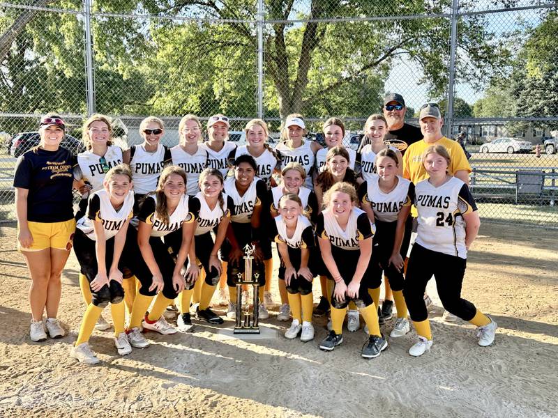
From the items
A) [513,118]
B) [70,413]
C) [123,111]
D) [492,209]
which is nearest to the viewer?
[70,413]

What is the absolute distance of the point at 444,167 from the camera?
376 cm

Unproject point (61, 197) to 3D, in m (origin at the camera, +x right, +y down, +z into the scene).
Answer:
(-1.79, -0.09, 3.99)

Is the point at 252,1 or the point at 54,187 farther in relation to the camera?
the point at 252,1

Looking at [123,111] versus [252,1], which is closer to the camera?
[252,1]

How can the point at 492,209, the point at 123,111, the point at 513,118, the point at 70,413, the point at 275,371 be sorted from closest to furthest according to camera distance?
the point at 70,413, the point at 275,371, the point at 513,118, the point at 492,209, the point at 123,111

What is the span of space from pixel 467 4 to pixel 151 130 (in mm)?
8152

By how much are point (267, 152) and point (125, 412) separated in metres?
2.67

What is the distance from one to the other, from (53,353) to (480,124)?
700 cm

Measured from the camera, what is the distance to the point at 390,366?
3584 mm

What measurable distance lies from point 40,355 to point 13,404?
70cm

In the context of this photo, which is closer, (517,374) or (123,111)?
(517,374)

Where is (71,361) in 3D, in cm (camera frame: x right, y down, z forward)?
(-155, 115, 363)

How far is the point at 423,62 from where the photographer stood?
9211mm

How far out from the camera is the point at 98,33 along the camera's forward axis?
9547 mm

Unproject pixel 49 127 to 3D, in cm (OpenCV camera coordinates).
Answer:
(-185, -66, 390)

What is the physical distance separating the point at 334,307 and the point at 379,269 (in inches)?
20.8

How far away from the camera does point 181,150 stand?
4.66 meters

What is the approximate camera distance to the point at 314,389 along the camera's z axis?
323 cm

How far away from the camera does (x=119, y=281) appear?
12.3ft

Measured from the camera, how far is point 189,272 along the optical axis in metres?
4.20

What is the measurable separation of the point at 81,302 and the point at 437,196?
11.9 ft

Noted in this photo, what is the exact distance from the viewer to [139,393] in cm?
319
